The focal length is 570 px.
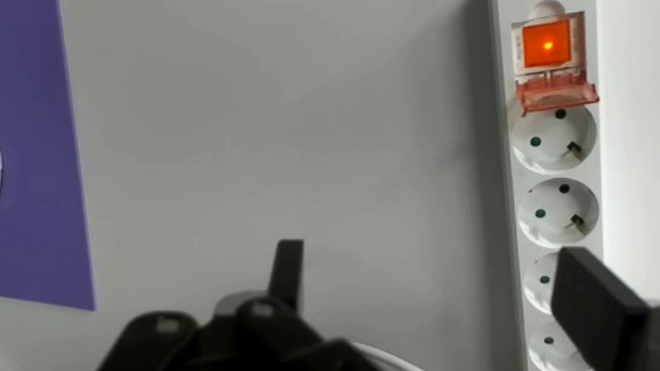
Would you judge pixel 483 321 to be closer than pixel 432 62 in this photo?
No

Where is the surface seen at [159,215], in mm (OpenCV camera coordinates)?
(-120, 21, 397)

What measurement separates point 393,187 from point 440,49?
8.7 cm

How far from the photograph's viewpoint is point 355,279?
1.259 ft

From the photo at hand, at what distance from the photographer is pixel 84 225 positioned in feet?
1.35

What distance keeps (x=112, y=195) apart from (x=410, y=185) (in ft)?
0.68

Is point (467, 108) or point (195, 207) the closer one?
point (467, 108)

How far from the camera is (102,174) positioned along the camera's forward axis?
1.296ft

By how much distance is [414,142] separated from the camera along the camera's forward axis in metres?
0.35

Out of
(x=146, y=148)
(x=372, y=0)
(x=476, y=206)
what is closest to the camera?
(x=372, y=0)

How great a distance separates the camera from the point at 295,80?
0.35 metres

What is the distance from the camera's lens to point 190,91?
1.189 feet

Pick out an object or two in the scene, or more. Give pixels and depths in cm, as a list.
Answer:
- white table (262,120): 35.9 cm
- narrow white plastic power strip (557,175): 32.3 cm

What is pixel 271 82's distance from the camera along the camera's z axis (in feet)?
1.15

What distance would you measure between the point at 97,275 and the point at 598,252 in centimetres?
34.5

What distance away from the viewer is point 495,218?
1.153ft

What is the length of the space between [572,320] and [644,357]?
59 millimetres

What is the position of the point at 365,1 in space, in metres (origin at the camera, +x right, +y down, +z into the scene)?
(0.020, -0.104, 0.325)
